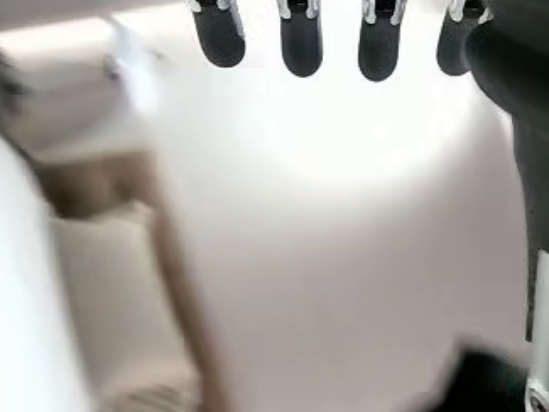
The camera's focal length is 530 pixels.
### The spot at pixel (301, 2) vs the spot at pixel (510, 90): how much deeper into the scene is the first? Tell me briefly.
By about 11.3cm.

### Quick sanity check: the spot at pixel (538, 365) more than 3cm out from the camera? Reply YES or NO.
YES

### Quick check: how far is the spot at pixel (521, 154) from the spot at pixel (293, 32)? Tell me briefly.
About 13.6cm, straight-line.

### depth of the spot at pixel (293, 32)
Tell me briefly.
Close to 18.9cm.

### In this picture, how far from the camera is the spot at pixel (548, 127)? Answer in a sentence.
The camera is 5.7cm from the spot at pixel (548, 127).

### Camera-to-spot at pixel (467, 355) range? Tell me briefly.
Maybe 20.8cm.

### Give the depth of the spot at pixel (521, 154) relative to the camera. Tell me briefly.
Estimated at 6.7cm.

### Tell me how far it is between the spot at pixel (301, 2) and the spot at pixel (510, 90). Tell me briefly.
Around 12.7cm, point to point.

